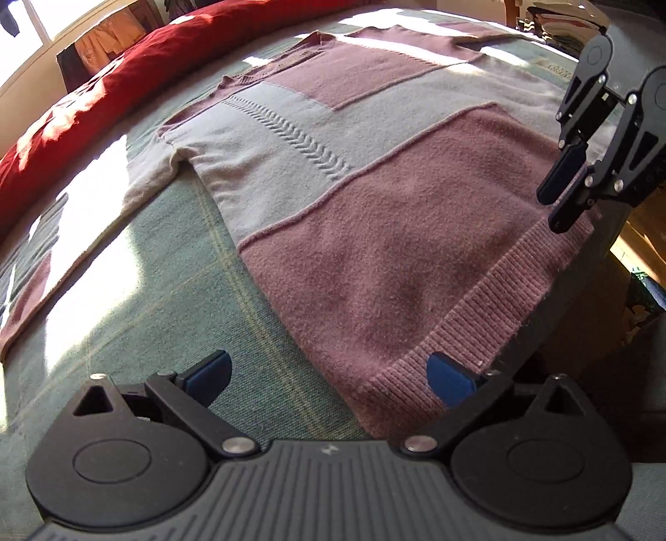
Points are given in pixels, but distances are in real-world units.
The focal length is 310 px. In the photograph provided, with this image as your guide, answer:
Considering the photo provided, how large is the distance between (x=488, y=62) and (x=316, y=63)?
0.251 meters

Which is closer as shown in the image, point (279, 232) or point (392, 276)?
point (392, 276)

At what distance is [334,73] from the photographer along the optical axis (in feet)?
1.117

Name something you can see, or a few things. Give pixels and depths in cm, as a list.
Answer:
- red bolster (104, 83): 47.1 cm
- green checked blanket (175, 291): 21.7 cm

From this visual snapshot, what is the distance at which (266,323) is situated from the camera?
0.616 feet

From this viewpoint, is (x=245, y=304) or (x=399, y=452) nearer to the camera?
(x=399, y=452)

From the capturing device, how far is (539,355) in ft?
0.483

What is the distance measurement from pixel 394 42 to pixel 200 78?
1.339ft

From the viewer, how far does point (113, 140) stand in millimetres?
477

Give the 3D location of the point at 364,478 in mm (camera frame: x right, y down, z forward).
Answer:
(6, 34, 46)

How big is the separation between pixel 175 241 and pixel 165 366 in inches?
4.43

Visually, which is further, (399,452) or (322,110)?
(322,110)

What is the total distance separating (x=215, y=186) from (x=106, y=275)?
0.144 m

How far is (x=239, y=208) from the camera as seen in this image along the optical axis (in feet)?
0.796

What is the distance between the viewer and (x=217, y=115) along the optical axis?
354mm

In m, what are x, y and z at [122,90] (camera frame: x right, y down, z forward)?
(-0.467, -0.430, 0.483)

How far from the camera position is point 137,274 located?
0.241 metres

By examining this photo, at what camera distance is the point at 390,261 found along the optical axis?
188mm
